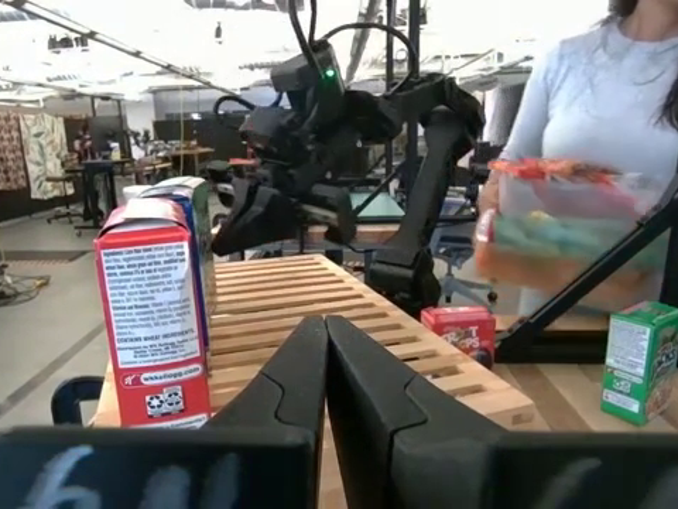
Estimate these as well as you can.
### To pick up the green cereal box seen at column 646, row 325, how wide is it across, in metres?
0.080

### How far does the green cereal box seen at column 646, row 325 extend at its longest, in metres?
0.133

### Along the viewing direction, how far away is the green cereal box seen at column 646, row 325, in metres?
0.476

